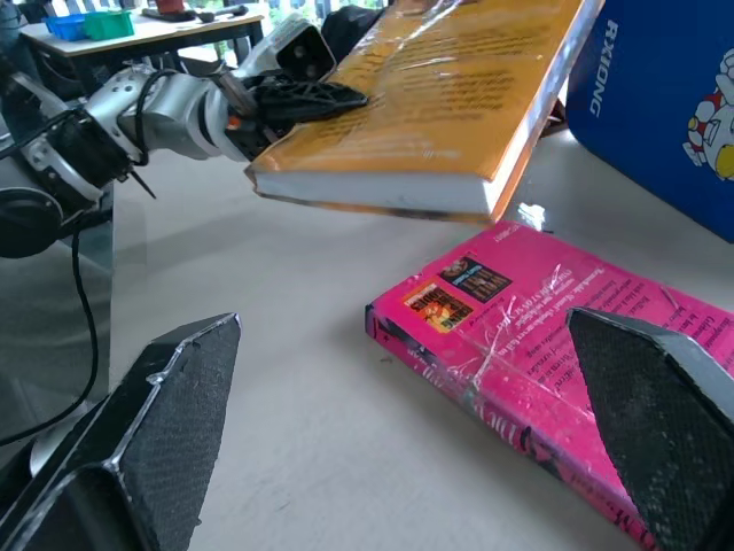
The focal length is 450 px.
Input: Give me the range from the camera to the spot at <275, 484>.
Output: 9 inches
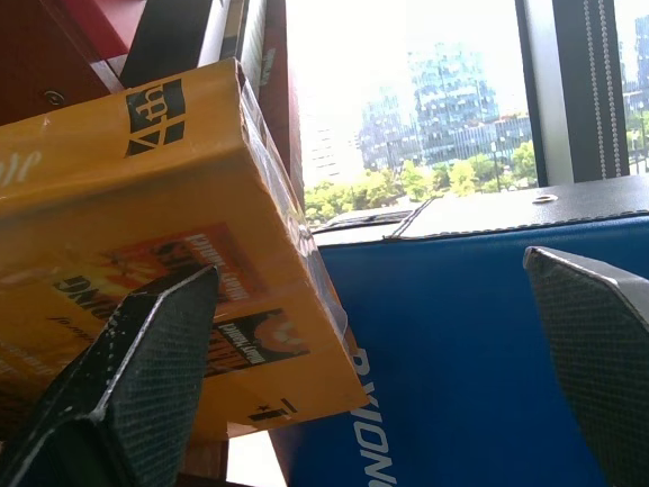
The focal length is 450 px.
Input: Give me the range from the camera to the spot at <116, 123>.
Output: 4 inches
